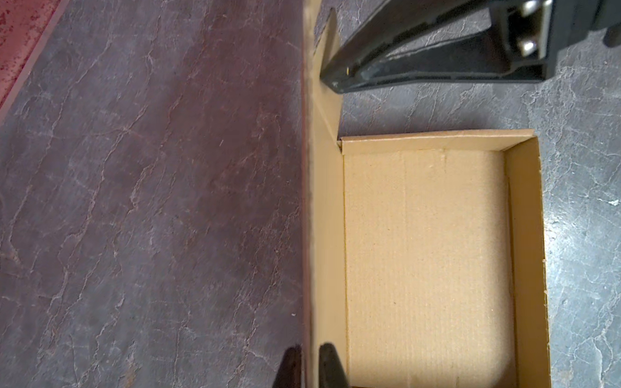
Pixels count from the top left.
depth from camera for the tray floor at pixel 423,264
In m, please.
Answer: 0.255 m.
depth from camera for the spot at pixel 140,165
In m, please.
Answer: 0.301 m.
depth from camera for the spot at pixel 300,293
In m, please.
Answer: 0.283 m.
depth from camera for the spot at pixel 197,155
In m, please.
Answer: 0.295 m.
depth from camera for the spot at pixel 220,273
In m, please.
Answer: 0.291 m.
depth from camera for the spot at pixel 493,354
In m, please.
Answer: 0.249 m.
